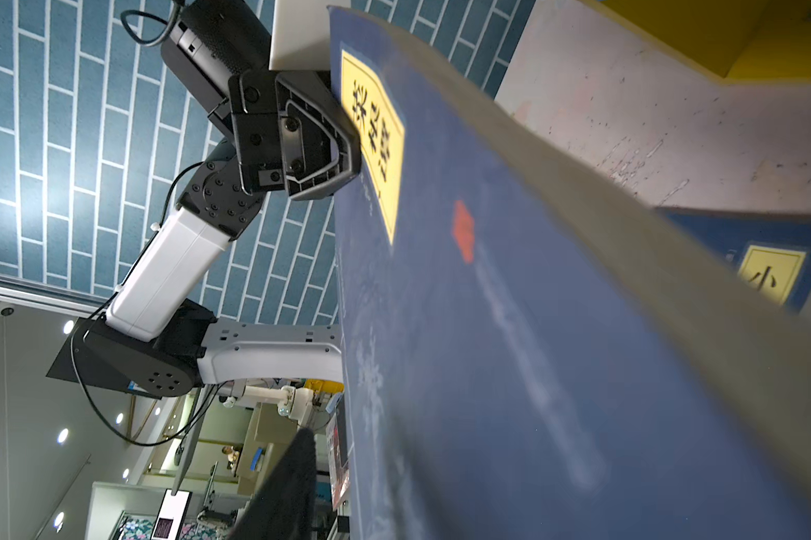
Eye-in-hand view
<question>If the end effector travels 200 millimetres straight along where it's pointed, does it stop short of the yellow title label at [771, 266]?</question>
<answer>No</answer>
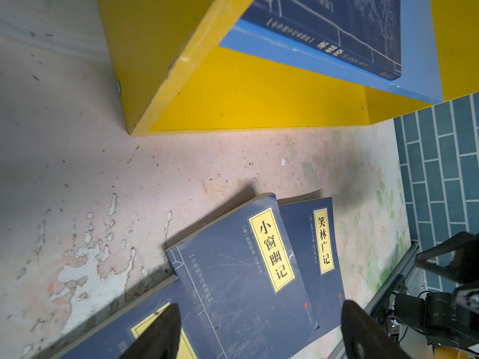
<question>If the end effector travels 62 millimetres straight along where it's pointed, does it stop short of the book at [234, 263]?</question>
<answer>Yes</answer>
